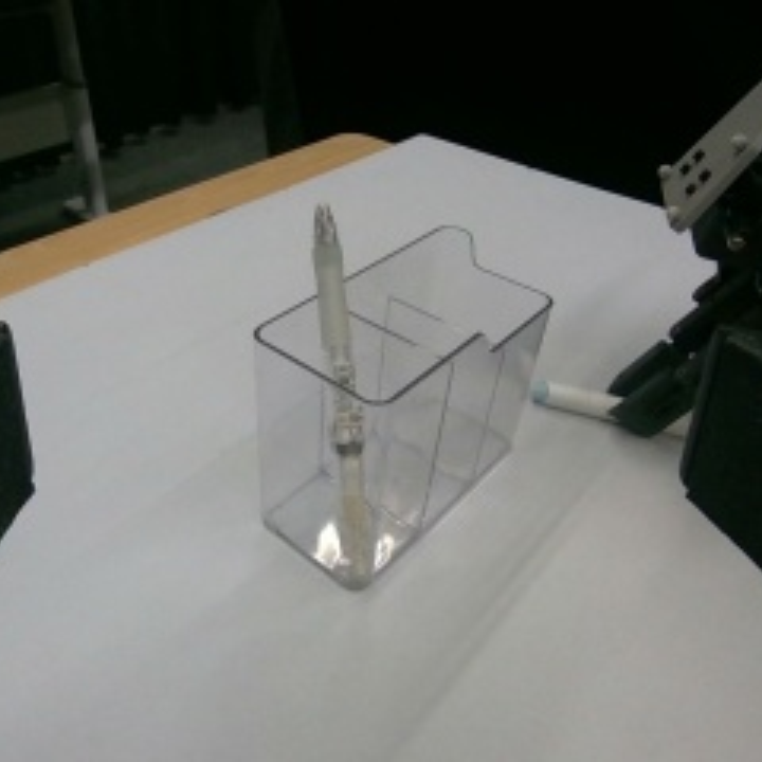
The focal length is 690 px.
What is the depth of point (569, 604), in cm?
28.0
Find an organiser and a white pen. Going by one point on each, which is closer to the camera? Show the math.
Organiser: pixel (420, 439), depth ≈ 25.4 cm
White pen: pixel (579, 401), depth ≈ 36.8 cm
Compare the depths: 25.4 < 36.8
Answer: organiser
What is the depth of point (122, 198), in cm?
216.3
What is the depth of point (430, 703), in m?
0.248
